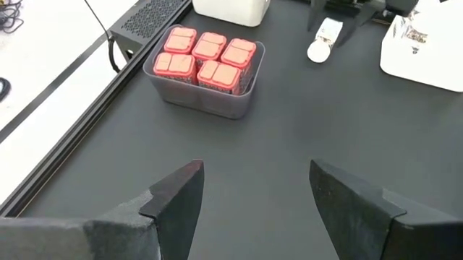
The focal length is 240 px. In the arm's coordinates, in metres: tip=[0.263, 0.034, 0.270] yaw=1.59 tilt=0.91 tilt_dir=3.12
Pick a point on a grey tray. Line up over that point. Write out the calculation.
Grey tray: at (193, 97)
Spot straight below the gripper: (231, 244)
Offset right in the picture ≈ -0.071 m
Offset up in the picture ≈ 0.234 m
Picture right, in the arm's axes = (cos(yaw), sin(yaw)) = (cos(1.59), sin(1.59)) = (-0.019, 1.000)
Picture up, in the arm's axes = (-sin(yaw), cos(yaw)) = (-1.000, -0.019)
Move = offset right × picture right + offset up × picture up = -0.071 × (-0.019, 1.000) + 0.234 × (-1.000, -0.019) = (-0.233, -0.075) m
Goal = tip + move = (0.263, 0.034) + (-0.233, -0.075) = (0.030, -0.041) m
Length of the move = √((-0.233)² + (-0.075)²) = 0.245 m
Lined up already (within 0.02 m)? 0.245 ≥ 0.02, so no
